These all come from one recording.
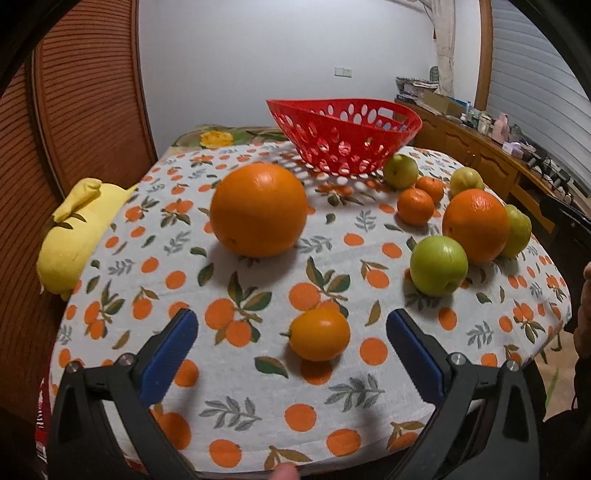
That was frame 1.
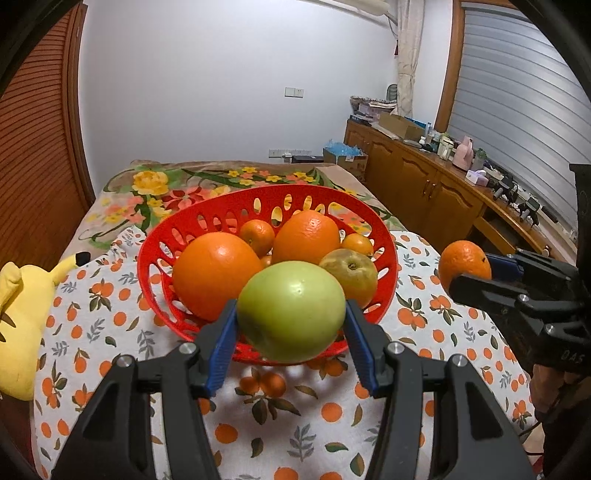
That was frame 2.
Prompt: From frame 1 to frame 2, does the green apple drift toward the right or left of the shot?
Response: left

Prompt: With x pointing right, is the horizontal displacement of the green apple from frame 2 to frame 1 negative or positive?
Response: positive

